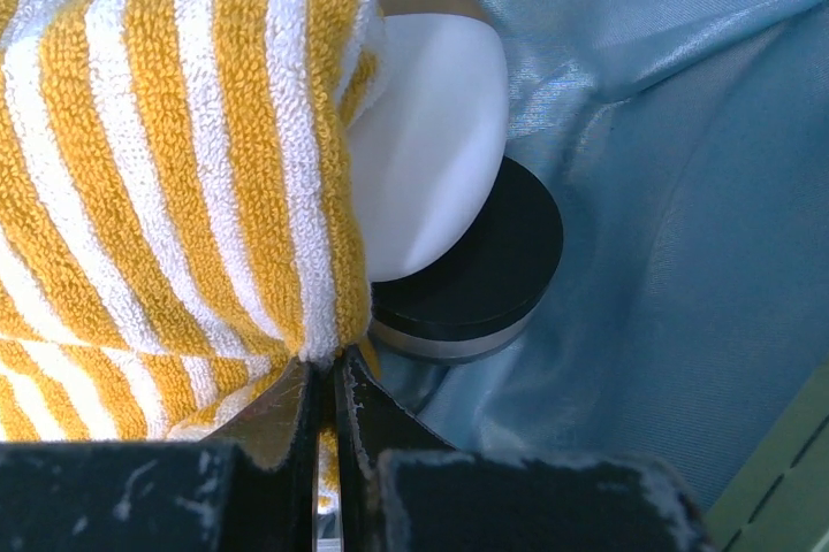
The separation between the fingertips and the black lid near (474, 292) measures 1.8 inches.
